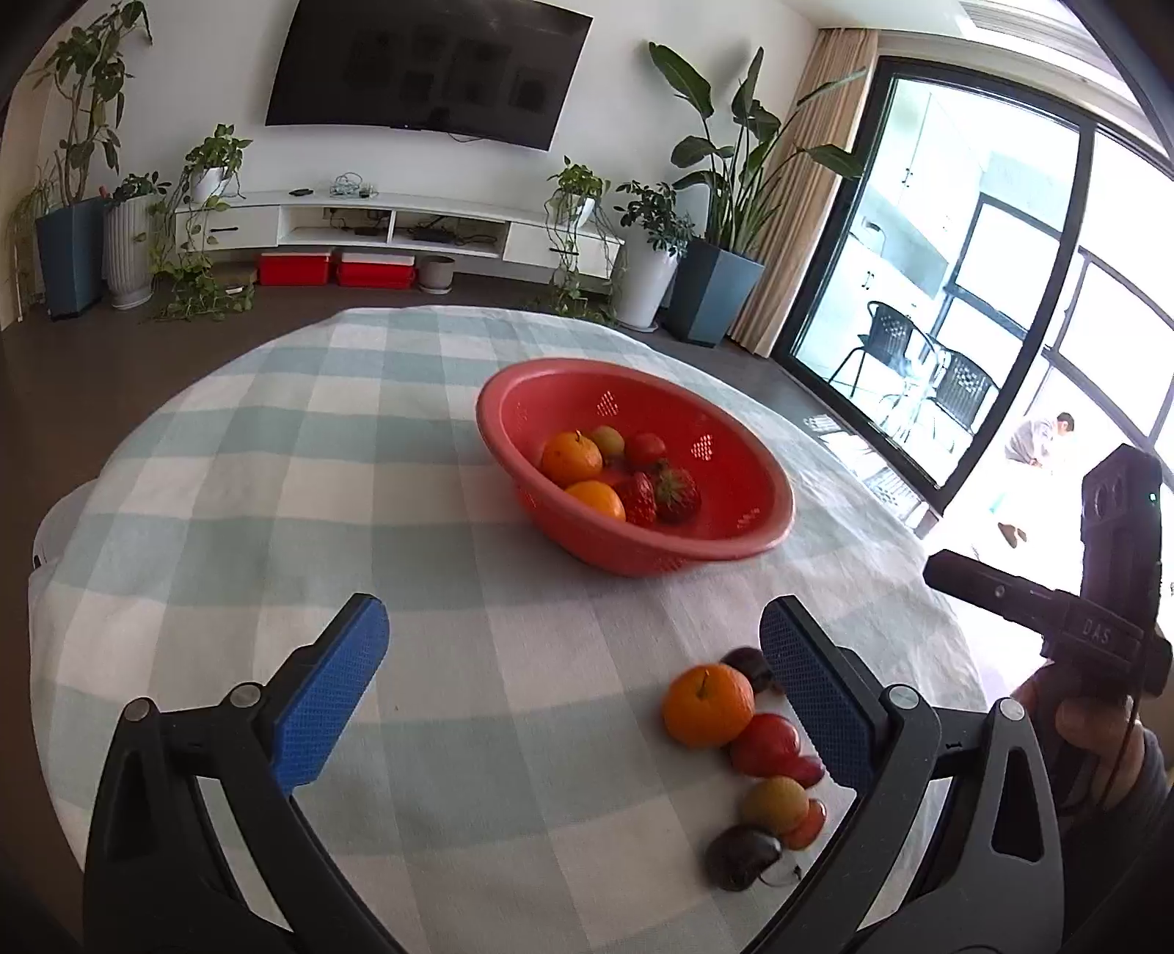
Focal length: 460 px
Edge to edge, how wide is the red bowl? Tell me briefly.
Looks like 17.6 cm.
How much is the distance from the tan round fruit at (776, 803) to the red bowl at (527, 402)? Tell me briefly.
Straight line: 26.9 cm.
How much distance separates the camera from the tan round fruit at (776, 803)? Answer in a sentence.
It's roughly 13.6 cm from the lens.
